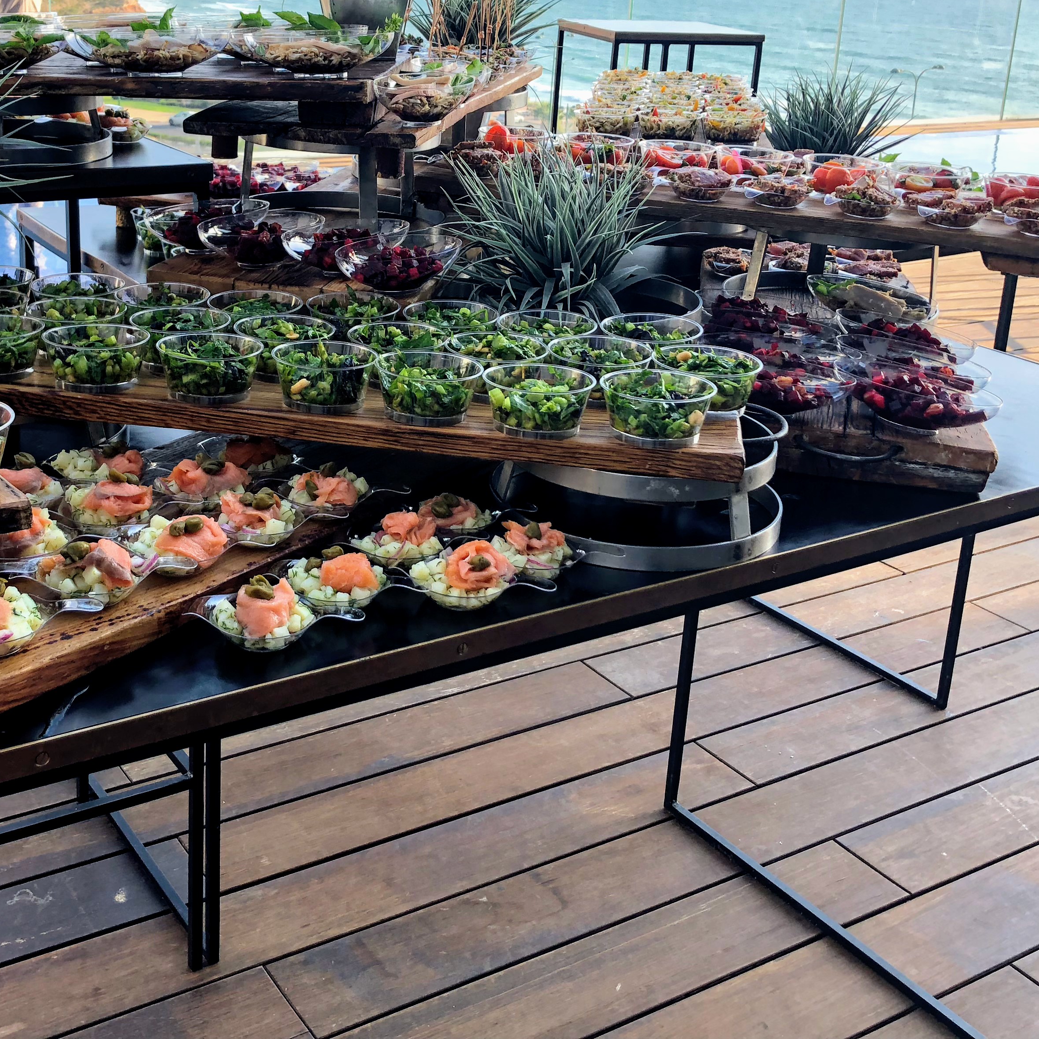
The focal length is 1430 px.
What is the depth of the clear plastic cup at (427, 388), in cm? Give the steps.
Edge pixels: (373, 368), (481, 368)
Physical size ≈ 9.0 cm
Apparent size = 481 - 373 = 108 px
Depth = focal length · physical size / apparent size = 1430 · 9.0 / 108 = 119.2 cm
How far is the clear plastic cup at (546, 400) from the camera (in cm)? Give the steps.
Edge pixels: (483, 382), (596, 382)
Physical size ≈ 9.0 cm
Apparent size = 596 - 483 = 113 px
Depth = focal length · physical size / apparent size = 1430 · 9.0 / 113 = 113.9 cm
